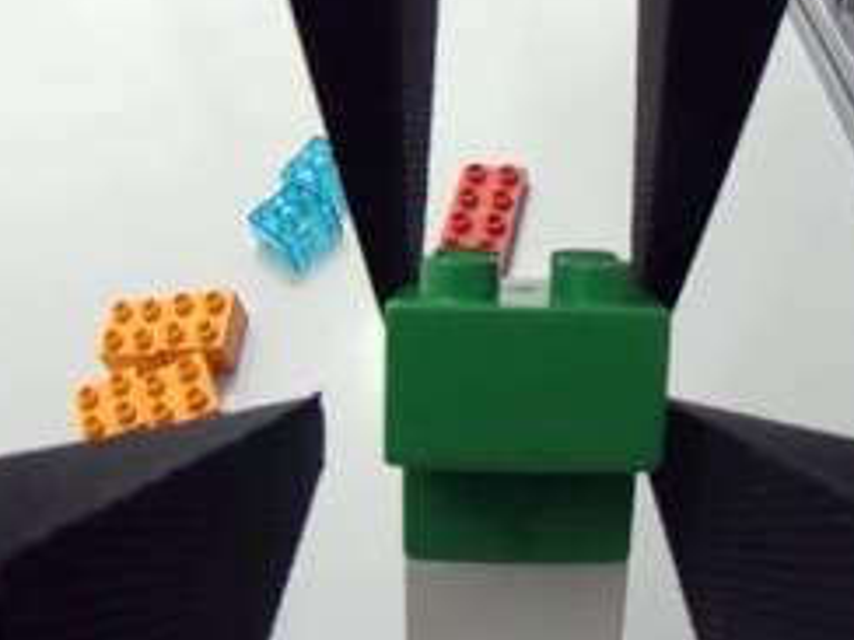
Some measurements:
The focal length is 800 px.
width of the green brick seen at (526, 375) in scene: 20 mm.
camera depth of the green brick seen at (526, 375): 88 mm.
